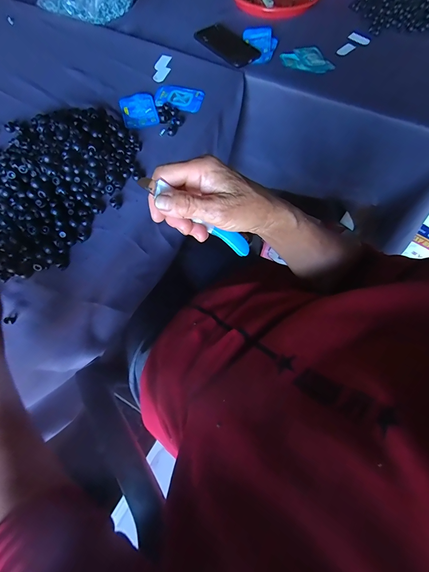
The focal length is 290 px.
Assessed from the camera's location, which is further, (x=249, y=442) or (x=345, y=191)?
(x=345, y=191)

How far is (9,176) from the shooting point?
431mm

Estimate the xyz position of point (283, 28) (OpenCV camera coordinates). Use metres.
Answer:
(0.164, -0.610, 0.652)

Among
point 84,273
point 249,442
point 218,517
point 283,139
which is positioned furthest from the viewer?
point 283,139

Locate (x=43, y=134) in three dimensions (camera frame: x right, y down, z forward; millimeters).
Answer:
(-290, -258, 479)

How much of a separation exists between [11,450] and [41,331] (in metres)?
0.163

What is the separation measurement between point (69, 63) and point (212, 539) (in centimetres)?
81.3

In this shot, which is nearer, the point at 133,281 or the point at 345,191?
the point at 133,281

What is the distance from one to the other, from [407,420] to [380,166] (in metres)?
0.672

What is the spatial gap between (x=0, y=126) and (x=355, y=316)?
667mm

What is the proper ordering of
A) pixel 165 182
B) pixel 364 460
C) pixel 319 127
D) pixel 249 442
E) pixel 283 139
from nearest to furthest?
pixel 364 460, pixel 249 442, pixel 165 182, pixel 319 127, pixel 283 139

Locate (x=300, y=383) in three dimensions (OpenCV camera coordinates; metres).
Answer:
(0.066, 0.074, 0.227)

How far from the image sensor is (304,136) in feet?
2.192

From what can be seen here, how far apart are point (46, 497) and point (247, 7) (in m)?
1.014

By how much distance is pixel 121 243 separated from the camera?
1.579 ft

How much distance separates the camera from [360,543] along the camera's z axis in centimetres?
13.6

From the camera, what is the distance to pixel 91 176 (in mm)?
453

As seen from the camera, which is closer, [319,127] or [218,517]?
[218,517]

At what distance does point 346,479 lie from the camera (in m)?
0.158

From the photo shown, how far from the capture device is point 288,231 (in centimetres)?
28.8

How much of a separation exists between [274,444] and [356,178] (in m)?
0.709

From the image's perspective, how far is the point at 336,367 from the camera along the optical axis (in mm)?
219

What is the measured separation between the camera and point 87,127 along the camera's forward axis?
1.584 feet
